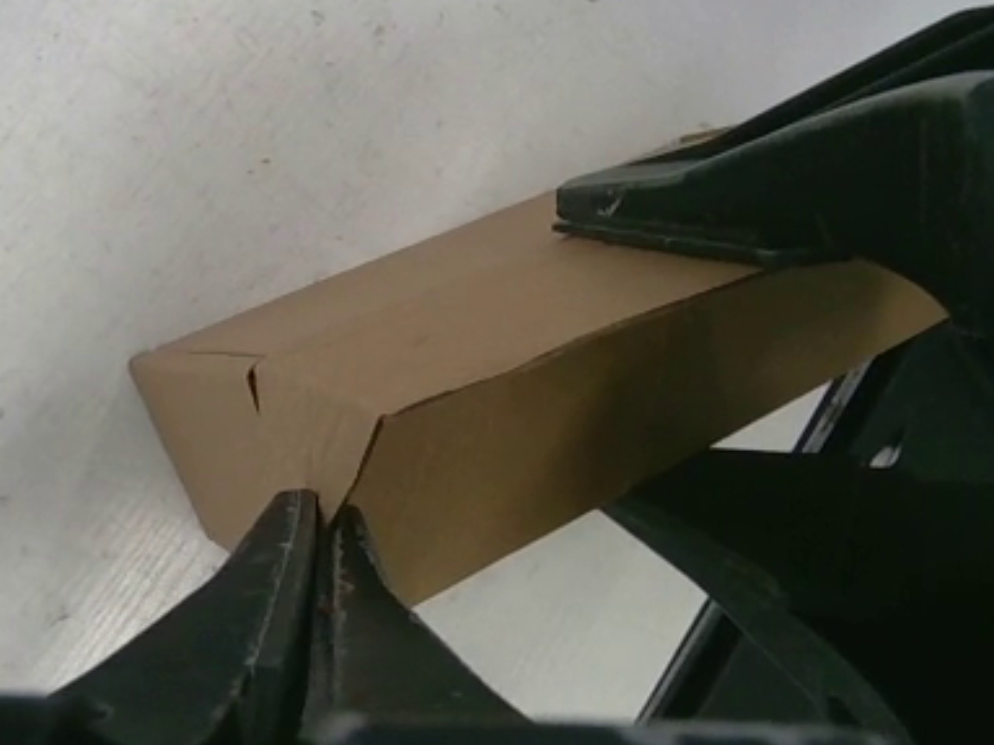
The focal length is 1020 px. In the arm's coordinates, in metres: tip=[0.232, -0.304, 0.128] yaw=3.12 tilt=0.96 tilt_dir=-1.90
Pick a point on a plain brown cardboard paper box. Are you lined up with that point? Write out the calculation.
Plain brown cardboard paper box: pixel (487, 381)
Going straight down, the gripper lands at: (158, 480)
Offset right in the image ≈ 0.028 m
Offset up in the image ≈ 0.022 m
Image right, in the arm's axes = (cos(yaw), sin(yaw)) = (cos(3.12), sin(3.12)) = (-1.000, 0.022)
Image up, in the arm's axes = (-sin(yaw), cos(yaw)) = (-0.022, -1.000)
Move = offset right × image right + offset up × image up = 0.028 × (-1.000, 0.022) + 0.022 × (-0.022, -1.000) = (-0.028, -0.021) m
Goal = tip + move = (0.232, -0.304) + (-0.028, -0.021) = (0.204, -0.325) m
Distance to move = √((-0.028)² + (-0.021)²) = 0.035 m
Lined up (within 0.02 m)? 0.035 ≥ 0.02, so no
